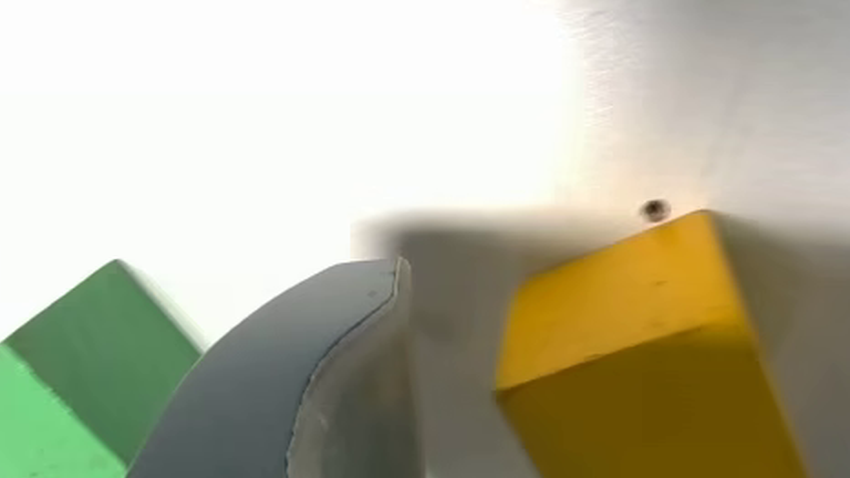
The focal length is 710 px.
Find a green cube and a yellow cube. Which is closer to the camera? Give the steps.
Green cube: pixel (50, 418), depth ~ 14.9 cm
Yellow cube: pixel (637, 396), depth ~ 11.1 cm
Depths: 11.1 < 14.9
Answer: yellow cube
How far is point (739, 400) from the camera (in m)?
0.108
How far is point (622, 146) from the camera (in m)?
0.132
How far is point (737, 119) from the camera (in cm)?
12.5
